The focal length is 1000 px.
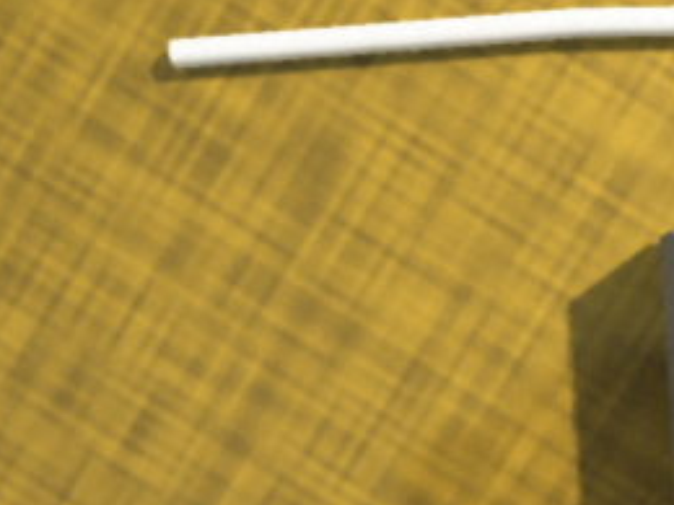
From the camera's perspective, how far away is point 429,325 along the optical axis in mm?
160

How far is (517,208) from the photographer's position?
15.8 cm

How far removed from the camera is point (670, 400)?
15.0 centimetres

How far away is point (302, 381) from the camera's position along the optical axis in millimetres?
163

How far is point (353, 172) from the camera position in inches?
6.43

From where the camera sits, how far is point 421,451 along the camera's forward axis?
6.27 inches

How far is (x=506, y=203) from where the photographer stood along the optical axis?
0.520 feet

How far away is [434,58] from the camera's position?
16.2cm

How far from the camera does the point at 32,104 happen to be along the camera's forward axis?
174mm
